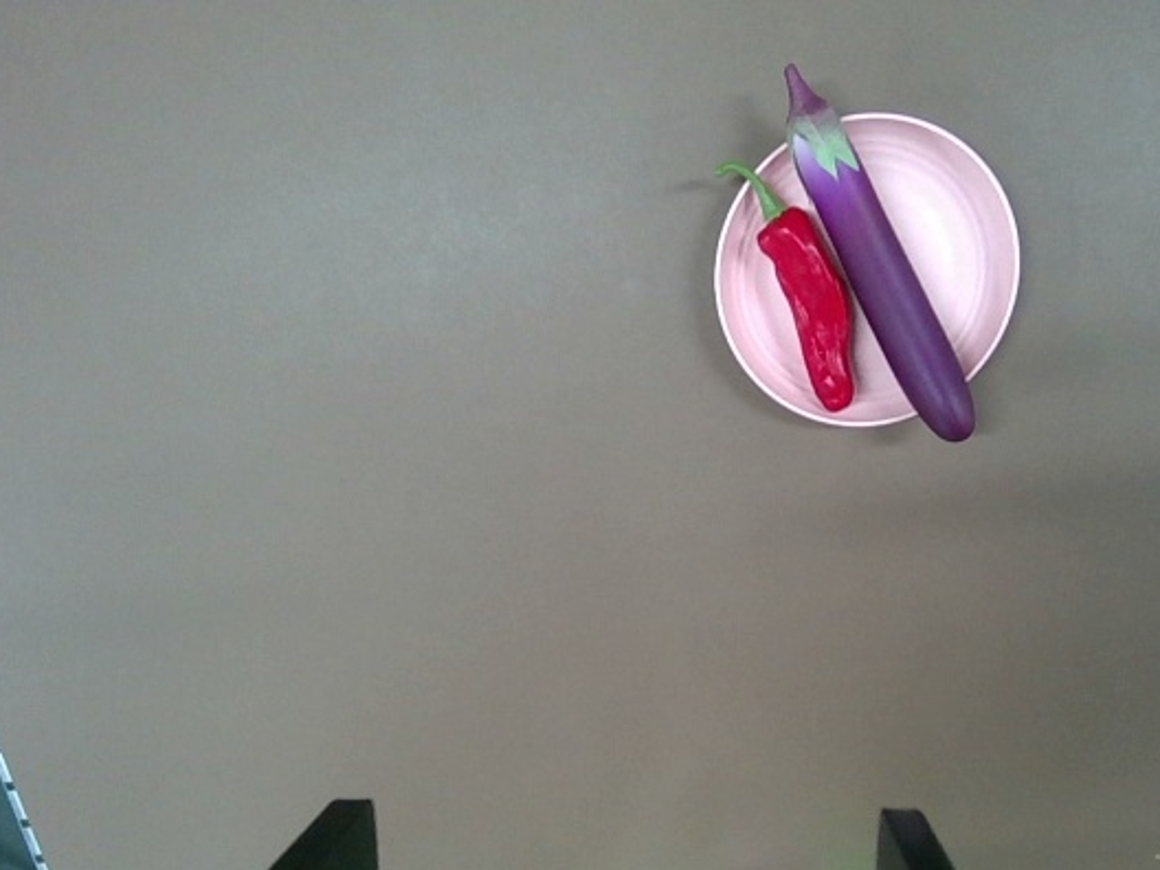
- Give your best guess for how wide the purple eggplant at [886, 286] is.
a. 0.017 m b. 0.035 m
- b
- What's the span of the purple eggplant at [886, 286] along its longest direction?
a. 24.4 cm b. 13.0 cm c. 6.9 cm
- a
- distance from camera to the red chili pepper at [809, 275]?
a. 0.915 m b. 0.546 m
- b
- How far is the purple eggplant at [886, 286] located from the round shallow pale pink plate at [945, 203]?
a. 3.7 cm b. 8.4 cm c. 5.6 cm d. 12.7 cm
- b
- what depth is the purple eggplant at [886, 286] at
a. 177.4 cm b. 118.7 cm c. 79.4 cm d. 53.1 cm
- d
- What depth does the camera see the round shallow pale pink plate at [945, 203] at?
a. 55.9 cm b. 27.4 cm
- a
